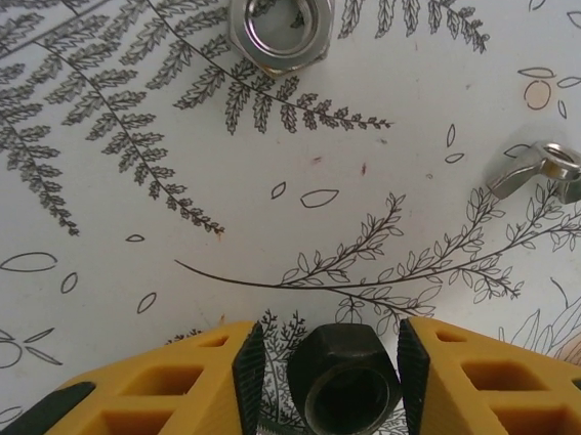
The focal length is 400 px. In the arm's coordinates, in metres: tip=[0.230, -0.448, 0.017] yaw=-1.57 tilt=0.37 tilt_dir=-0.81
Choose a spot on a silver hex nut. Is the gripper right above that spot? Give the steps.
Silver hex nut: pixel (280, 17)
Going straight down, the gripper lands at: (331, 339)
Error right in the picture ≈ -0.009 m
Error up in the picture ≈ 0.070 m
Picture right, in the arm's axes = (cos(yaw), sin(yaw)) = (cos(-1.57), sin(-1.57)) = (0.001, -1.000)
Picture up, in the arm's axes = (-sin(yaw), cos(yaw)) = (1.000, 0.001)
Move = error right × picture right + error up × picture up = -0.009 × (0.001, -1.000) + 0.070 × (1.000, 0.001) = (0.070, 0.009) m
Target = tip + move = (0.230, -0.448) + (0.070, 0.009) = (0.300, -0.439) m
Distance to move = √(0.070² + 0.009²) = 0.071 m
Lined up (within 0.02 m)? 0.071 ≥ 0.02, so no
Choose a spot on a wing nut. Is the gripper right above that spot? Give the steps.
Wing nut: pixel (540, 171)
Going straight down, the gripper lands at: (331, 339)
Error right in the picture ≈ 0.049 m
Error up in the picture ≈ 0.037 m
Picture right, in the arm's axes = (cos(yaw), sin(yaw)) = (cos(-1.57), sin(-1.57)) = (0.001, -1.000)
Picture up, in the arm's axes = (-sin(yaw), cos(yaw)) = (1.000, 0.001)
Move = error right × picture right + error up × picture up = 0.049 × (0.001, -1.000) + 0.037 × (1.000, 0.001) = (0.037, -0.049) m
Target = tip + move = (0.230, -0.448) + (0.037, -0.049) = (0.267, -0.497) m
Distance to move = √(0.037² + (-0.049)²) = 0.061 m
Lined up (within 0.02 m)? 0.061 ≥ 0.02, so no
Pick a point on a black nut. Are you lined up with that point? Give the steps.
Black nut: pixel (344, 382)
Going straight down, the gripper lands at: (331, 339)
Error right in the picture ≈ 0.003 m
Error up in the picture ≈ -0.013 m
Picture right, in the arm's axes = (cos(yaw), sin(yaw)) = (cos(-1.57), sin(-1.57)) = (0.001, -1.000)
Picture up, in the arm's axes = (-sin(yaw), cos(yaw)) = (1.000, 0.001)
Move = error right × picture right + error up × picture up = 0.003 × (0.001, -1.000) + (-0.013) × (1.000, 0.001) = (-0.013, -0.003) m
Target = tip + move = (0.230, -0.448) + (-0.013, -0.003) = (0.217, -0.451) m
Distance to move = √((-0.013)² + (-0.003)²) = 0.013 m
Lined up (within 0.02 m)? 0.013 < 0.02, so yes
